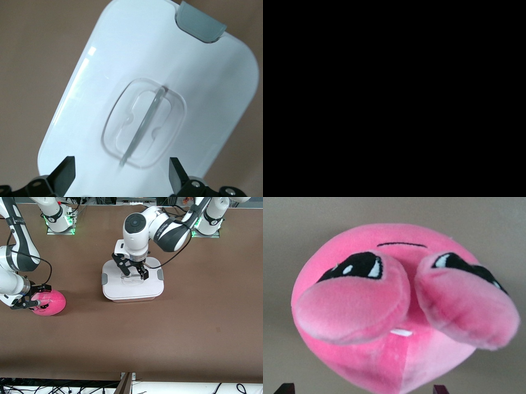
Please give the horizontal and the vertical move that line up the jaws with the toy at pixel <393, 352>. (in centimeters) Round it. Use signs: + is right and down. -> 2, -3
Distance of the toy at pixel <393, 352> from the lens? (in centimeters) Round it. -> 16
